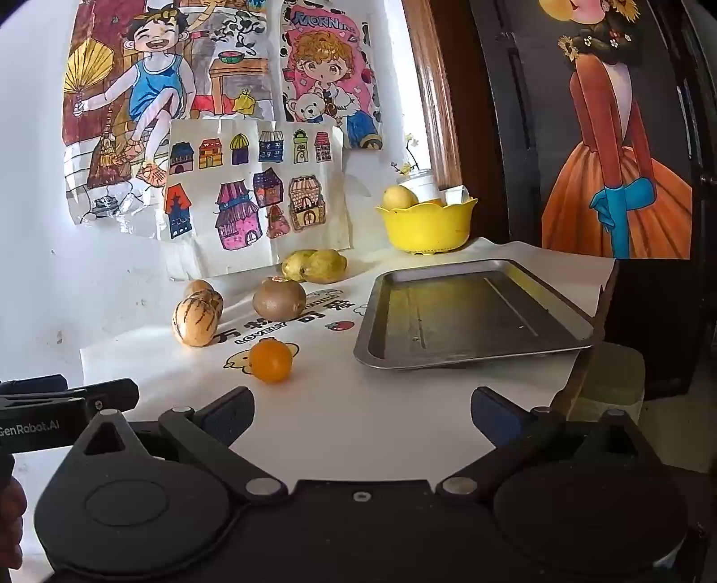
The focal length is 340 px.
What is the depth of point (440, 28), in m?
0.584
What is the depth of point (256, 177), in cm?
51.4
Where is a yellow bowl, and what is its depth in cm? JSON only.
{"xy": [426, 227], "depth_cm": 59.8}
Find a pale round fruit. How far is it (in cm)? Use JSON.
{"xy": [397, 197], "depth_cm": 58.5}
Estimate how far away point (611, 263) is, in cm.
45.2
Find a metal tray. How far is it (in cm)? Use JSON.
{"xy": [476, 310], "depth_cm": 34.2}
